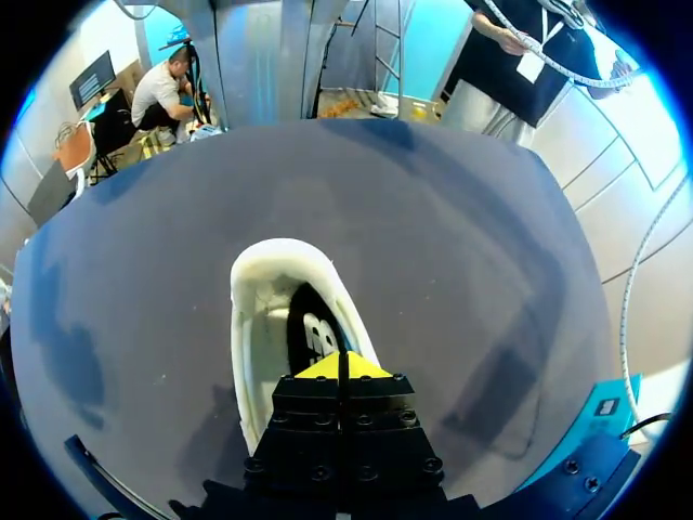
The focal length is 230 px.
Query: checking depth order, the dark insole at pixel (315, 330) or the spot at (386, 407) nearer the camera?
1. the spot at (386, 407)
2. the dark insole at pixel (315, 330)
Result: 1
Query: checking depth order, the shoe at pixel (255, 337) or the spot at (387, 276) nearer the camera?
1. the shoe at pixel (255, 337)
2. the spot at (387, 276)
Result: 1
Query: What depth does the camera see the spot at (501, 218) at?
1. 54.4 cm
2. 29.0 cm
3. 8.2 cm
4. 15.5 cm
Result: 2
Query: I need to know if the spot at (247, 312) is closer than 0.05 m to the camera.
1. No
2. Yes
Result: 1
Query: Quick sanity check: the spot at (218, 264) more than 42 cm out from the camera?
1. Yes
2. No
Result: 2
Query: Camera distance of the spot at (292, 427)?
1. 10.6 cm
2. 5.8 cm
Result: 2
